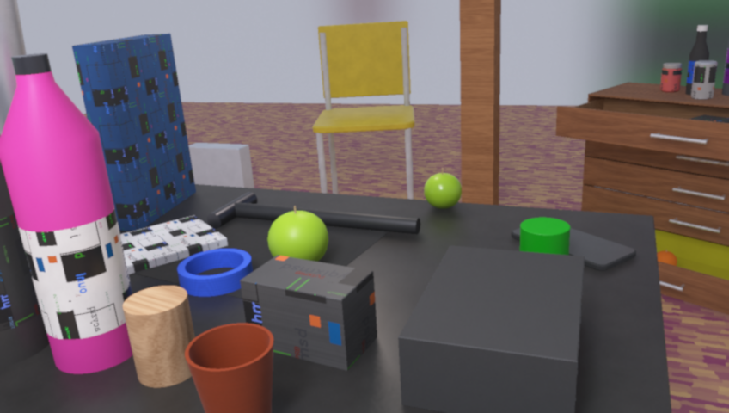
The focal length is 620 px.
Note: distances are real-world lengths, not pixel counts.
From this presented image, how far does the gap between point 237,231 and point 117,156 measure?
8.75 inches

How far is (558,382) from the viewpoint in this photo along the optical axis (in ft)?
1.587

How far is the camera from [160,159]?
1061 mm

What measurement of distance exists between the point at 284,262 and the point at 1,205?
0.287 meters

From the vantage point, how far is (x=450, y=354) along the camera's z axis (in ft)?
1.670

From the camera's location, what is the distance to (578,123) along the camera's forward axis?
6.907ft

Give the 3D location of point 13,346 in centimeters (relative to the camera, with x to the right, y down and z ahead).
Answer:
(-36.8, 14.6, 64.5)

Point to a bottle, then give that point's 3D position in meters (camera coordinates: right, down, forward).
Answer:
(66,221), at (-0.278, 0.014, 0.573)

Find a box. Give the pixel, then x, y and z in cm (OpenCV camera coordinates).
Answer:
(137, 124), at (-36.6, -13.3, 99.4)

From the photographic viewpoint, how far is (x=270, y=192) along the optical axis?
1.158 metres

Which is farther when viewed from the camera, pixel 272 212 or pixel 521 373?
pixel 272 212

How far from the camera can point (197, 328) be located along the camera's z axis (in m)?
0.696

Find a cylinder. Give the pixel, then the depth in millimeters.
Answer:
[545, 236], 754 millimeters

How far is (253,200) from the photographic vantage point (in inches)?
41.90

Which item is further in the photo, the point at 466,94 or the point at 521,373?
the point at 466,94

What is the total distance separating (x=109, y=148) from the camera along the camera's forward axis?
96.3cm

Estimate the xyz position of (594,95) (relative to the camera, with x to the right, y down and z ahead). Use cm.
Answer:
(84.9, -41.1, 227.2)

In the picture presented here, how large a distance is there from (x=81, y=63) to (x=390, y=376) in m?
0.677

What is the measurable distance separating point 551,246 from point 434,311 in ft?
0.864
